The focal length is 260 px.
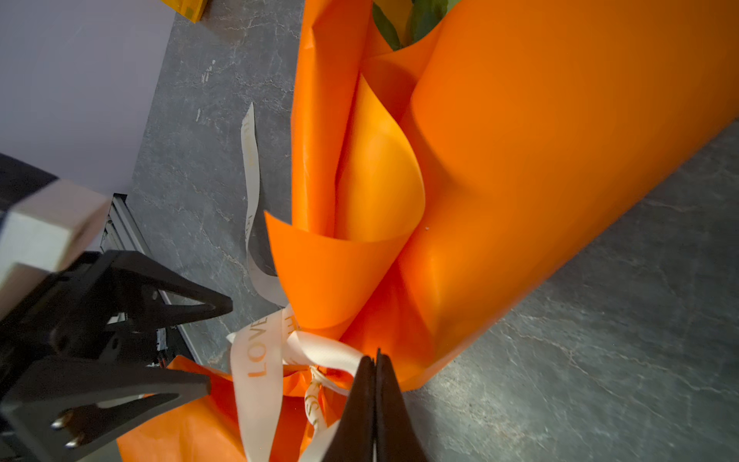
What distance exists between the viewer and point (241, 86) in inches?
12.16

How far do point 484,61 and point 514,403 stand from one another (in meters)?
0.17

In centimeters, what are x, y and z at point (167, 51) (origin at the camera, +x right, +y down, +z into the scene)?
(-33.9, -26.3, 42.5)

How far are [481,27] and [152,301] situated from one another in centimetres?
27.0

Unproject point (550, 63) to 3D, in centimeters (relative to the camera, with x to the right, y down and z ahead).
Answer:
(5.9, -5.0, 8.7)

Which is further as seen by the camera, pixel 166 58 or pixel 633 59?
pixel 166 58

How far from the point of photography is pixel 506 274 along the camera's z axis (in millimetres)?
97

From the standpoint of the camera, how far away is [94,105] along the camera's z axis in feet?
1.40

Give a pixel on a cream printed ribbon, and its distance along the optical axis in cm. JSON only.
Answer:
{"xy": [256, 360], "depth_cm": 13.5}

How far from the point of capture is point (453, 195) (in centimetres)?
10.2

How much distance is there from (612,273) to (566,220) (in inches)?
2.99

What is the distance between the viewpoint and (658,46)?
74 millimetres

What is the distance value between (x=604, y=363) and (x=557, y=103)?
5.07 inches

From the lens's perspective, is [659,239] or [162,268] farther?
[162,268]

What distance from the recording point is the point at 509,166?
0.09m

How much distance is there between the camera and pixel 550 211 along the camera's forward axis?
90 mm

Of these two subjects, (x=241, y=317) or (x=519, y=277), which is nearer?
(x=519, y=277)

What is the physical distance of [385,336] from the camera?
125 millimetres
